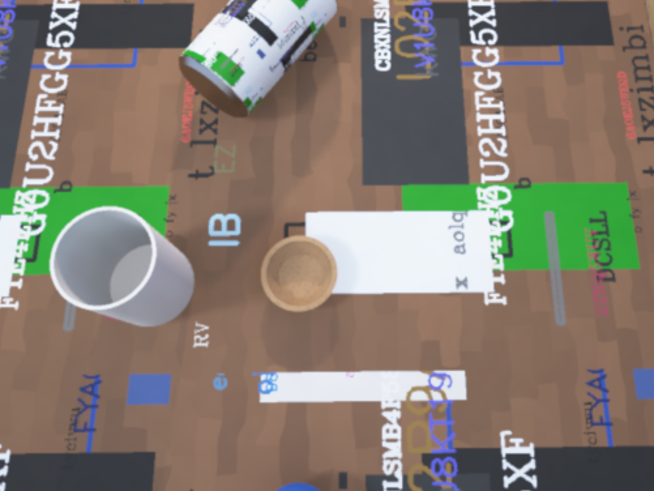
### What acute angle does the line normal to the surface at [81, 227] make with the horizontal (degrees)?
0 deg

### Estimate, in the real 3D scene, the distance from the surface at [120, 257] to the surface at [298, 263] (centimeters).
12.9 centimetres

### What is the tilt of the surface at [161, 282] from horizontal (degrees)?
90 deg

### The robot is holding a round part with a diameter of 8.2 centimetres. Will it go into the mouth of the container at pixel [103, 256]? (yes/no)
No

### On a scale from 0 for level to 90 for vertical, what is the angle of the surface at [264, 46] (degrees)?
40 deg

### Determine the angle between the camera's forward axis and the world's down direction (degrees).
14 deg

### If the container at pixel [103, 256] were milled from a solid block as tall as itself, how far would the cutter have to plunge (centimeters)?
8.9 centimetres

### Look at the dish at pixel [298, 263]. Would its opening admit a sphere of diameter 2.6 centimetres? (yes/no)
Yes

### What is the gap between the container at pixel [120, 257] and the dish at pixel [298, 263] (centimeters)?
5.1 centimetres

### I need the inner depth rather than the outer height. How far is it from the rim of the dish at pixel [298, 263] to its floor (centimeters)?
1.2 centimetres

